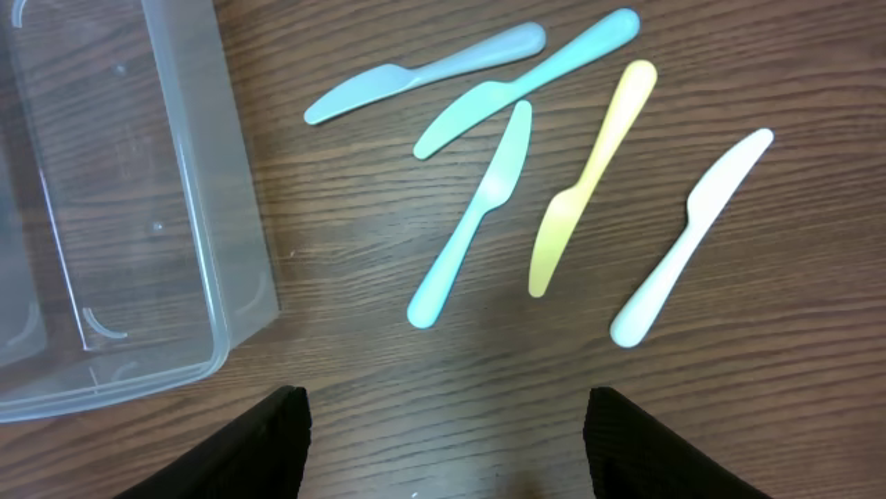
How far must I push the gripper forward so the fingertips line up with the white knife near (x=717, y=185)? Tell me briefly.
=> Still 22.0 cm.
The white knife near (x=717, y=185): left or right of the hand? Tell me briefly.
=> Right, judging by the image.
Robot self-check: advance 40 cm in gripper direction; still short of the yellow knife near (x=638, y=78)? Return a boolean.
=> false
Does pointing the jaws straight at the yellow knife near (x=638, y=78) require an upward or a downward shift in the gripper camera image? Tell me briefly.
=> Camera frame says up.
